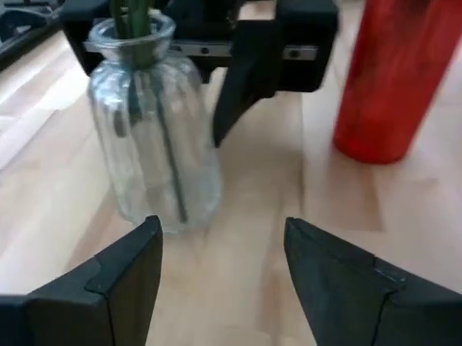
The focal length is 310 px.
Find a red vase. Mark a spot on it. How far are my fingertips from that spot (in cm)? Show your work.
Where the fingertips would meet: pixel (225, 230), depth ≈ 11.0 cm
Red vase: pixel (412, 29), depth ≈ 16.1 cm
Forward = object depth - fingertip depth = 16.1 - 11.0 = 5.1 cm
Right of the fingertips ≈ 10.2 cm
Down from the fingertips ≈ -9.6 cm
Distance = √(forward² + right² + down²) = √(5.1² + 10.2² + (-9.6)²) = 14.9 cm
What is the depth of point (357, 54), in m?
0.189
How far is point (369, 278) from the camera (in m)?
0.064
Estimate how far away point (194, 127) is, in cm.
14.8
